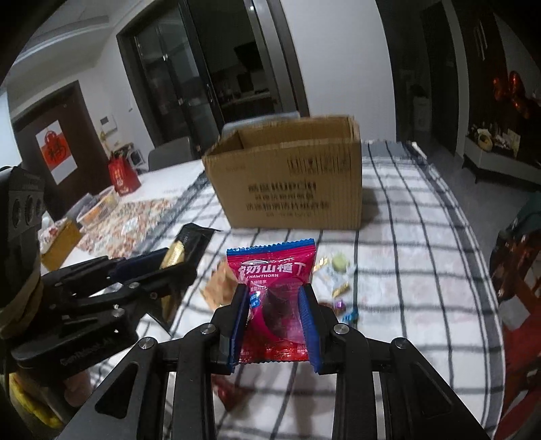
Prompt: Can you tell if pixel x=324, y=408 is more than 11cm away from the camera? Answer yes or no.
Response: yes

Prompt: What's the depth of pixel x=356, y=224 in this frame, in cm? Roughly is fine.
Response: 30cm from the camera.

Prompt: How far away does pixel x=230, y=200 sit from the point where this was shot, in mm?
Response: The depth is 336mm.

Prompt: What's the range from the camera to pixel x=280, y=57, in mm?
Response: Somewhere near 1069mm.

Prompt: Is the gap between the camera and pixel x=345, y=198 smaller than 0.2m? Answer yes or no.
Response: no

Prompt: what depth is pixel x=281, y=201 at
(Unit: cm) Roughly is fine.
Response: I'd say 31cm.

